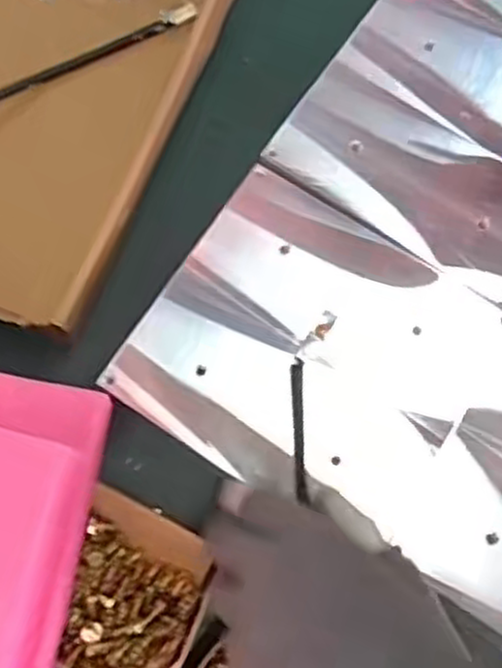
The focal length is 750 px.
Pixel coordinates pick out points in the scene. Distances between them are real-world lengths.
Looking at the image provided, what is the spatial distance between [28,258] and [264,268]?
13.8cm

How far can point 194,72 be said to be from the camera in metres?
0.454

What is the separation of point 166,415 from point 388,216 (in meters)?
0.162

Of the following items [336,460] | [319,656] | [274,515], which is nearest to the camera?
[319,656]

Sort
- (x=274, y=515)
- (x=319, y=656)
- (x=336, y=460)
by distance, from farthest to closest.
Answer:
1. (x=336, y=460)
2. (x=274, y=515)
3. (x=319, y=656)

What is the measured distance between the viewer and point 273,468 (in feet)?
1.266

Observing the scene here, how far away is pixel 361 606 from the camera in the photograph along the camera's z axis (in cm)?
30.4

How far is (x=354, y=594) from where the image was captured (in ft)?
1.006

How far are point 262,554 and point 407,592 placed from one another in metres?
0.060

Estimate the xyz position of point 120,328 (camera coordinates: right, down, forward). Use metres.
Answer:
(-0.079, -0.003, 0.446)

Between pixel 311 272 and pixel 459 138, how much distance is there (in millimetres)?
117

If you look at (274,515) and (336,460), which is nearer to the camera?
(274,515)

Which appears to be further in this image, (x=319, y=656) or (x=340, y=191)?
(x=340, y=191)

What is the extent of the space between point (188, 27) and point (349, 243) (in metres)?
0.172

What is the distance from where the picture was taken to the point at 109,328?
17.44 inches

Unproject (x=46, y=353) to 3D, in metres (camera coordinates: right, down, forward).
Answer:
(-0.121, 0.012, 0.434)

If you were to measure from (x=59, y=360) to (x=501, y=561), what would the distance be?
25.6 centimetres

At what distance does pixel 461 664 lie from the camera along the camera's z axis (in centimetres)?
29.5

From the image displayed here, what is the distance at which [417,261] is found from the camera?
1.317ft

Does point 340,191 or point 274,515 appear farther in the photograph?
point 340,191

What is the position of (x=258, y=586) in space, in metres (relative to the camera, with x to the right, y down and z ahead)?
(0.002, 0.100, 0.304)

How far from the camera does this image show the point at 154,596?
15.01 inches

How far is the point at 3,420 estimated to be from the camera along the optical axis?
344 millimetres
